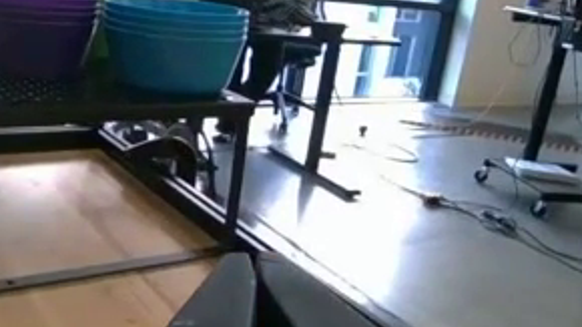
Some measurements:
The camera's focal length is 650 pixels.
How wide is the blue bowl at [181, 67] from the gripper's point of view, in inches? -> It's about 1.6 in across.
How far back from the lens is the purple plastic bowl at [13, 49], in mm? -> 504 mm, roughly.
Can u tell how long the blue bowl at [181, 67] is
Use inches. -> Approximately 3.8 in.
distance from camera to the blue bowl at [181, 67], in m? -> I'd say 0.500 m.
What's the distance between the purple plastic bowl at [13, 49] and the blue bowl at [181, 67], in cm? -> ~13.1 cm
